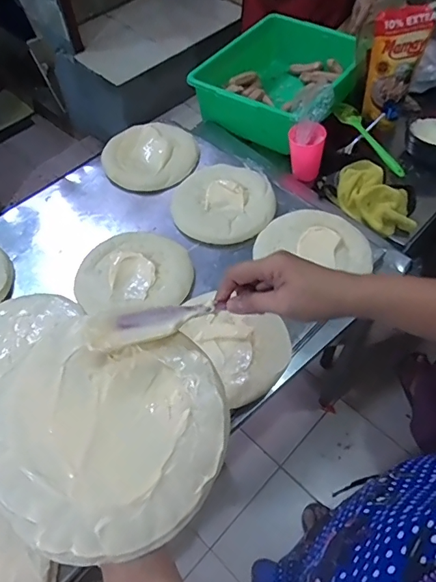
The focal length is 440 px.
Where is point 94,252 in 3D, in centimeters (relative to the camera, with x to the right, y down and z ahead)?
(-22.6, -6.9, 81.1)

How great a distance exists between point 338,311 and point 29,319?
537 mm

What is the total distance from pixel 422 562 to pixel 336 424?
4.317ft

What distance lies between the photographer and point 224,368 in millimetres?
665

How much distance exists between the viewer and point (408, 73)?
1013 millimetres

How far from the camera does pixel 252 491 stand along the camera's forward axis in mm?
1327

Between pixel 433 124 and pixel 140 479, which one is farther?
pixel 433 124

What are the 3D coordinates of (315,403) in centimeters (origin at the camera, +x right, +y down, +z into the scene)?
(32.7, 37.5, 148.5)

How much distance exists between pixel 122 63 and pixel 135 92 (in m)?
0.18

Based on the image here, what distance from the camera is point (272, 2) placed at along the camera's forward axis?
141.8 cm

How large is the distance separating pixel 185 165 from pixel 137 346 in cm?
62.4

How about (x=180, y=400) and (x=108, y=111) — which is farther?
(x=108, y=111)

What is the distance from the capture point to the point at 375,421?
1454 mm

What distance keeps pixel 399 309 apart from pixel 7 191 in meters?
2.07

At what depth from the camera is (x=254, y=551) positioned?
1.25 metres

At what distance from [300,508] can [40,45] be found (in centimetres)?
231.7

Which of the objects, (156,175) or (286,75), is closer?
(156,175)

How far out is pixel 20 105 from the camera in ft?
8.34

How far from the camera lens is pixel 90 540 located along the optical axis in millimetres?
347

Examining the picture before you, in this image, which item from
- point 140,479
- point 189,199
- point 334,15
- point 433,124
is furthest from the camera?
point 334,15

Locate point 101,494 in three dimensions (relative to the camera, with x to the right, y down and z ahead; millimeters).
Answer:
(-94, 163, 356)

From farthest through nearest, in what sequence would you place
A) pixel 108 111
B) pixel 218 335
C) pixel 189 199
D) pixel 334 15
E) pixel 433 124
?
1. pixel 108 111
2. pixel 334 15
3. pixel 433 124
4. pixel 189 199
5. pixel 218 335

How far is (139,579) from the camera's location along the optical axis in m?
0.36
